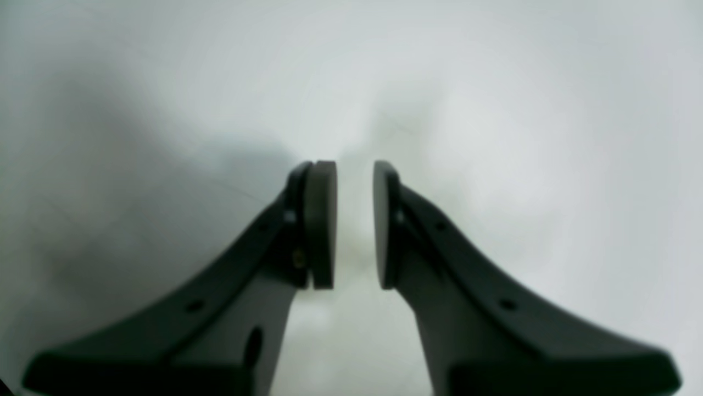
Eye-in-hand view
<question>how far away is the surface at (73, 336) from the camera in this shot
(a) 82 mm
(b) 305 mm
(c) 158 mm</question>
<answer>c</answer>
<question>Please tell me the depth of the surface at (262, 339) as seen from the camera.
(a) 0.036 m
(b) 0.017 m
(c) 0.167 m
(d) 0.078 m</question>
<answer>d</answer>
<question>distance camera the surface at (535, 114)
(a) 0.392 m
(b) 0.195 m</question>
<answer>b</answer>
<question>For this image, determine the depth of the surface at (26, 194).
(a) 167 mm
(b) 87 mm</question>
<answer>a</answer>
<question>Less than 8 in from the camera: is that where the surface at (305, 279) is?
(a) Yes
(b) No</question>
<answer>a</answer>
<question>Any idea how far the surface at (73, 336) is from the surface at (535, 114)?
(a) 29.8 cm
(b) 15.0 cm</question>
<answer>a</answer>
